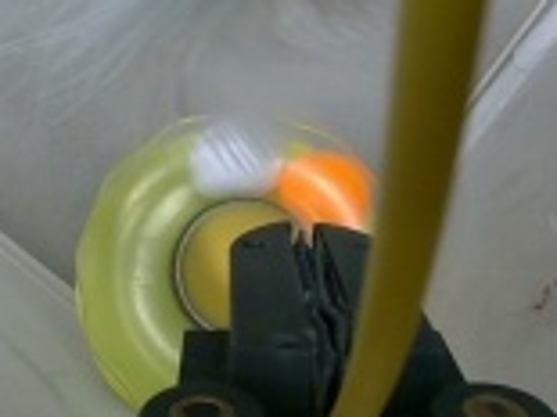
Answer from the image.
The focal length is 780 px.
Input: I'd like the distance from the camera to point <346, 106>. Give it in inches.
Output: approximately 12.0 in
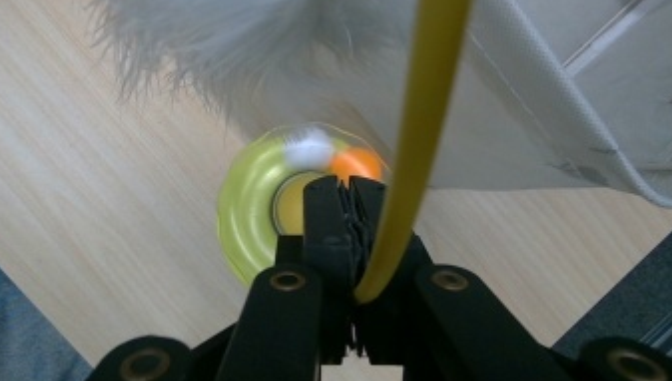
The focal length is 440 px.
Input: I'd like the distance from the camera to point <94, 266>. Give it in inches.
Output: approximately 12.0 in
